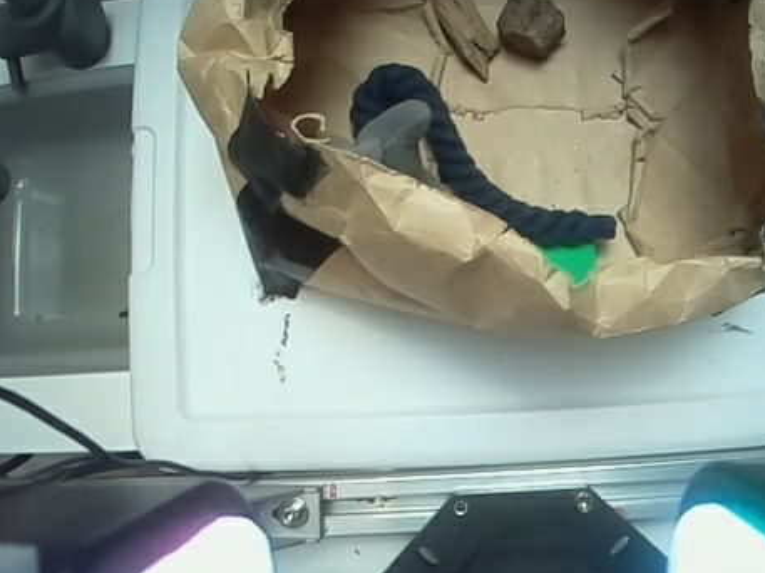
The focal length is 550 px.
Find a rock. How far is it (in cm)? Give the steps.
Location: (531, 20)
Edges: (504, 6), (564, 33)
Span in the image = sqrt((564 - 504)**2 + (33 - 6)**2) = 66 px
True span ~ 3.5 cm
Distance from the camera = focal length * true span / span in the image = 550 * 3.5 / 66 = 29.2 cm
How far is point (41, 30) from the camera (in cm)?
28.1
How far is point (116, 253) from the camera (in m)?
0.305
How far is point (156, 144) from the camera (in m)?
0.301
